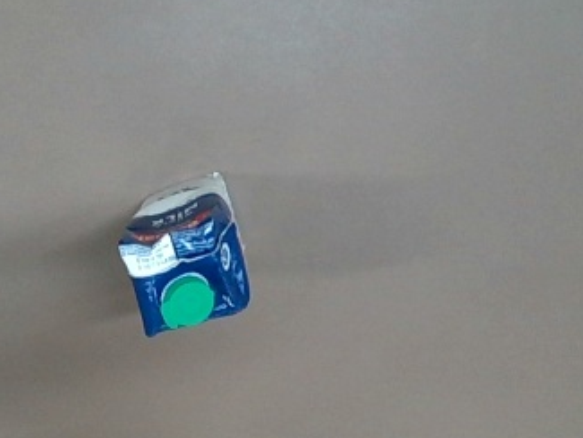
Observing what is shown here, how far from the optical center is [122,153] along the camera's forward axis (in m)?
0.604

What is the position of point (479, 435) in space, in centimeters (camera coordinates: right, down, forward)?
(18.5, 21.5, 69.6)

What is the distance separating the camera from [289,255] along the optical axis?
2.098ft

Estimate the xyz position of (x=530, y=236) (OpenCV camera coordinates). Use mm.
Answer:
(219, 17, 666)

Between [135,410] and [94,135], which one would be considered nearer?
[94,135]

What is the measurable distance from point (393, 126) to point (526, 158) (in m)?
0.126

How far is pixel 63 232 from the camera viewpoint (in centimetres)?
60.9

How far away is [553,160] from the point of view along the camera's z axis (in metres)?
0.656

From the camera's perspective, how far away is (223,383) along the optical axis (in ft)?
2.141

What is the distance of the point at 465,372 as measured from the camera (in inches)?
26.84

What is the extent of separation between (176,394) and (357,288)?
0.651ft

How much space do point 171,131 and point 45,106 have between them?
4.35 inches

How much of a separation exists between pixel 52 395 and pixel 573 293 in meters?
0.503

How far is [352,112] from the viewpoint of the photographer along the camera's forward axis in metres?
0.624

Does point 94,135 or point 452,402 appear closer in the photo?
point 94,135

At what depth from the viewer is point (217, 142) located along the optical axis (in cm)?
61.3

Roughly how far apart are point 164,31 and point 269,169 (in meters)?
0.150

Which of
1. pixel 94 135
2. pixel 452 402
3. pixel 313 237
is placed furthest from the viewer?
pixel 452 402

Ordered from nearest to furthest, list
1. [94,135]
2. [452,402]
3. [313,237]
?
[94,135] < [313,237] < [452,402]

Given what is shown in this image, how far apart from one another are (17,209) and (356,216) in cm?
30.5

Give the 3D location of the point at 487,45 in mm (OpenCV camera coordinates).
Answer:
(168, -150, 629)

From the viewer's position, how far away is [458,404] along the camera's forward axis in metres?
0.687
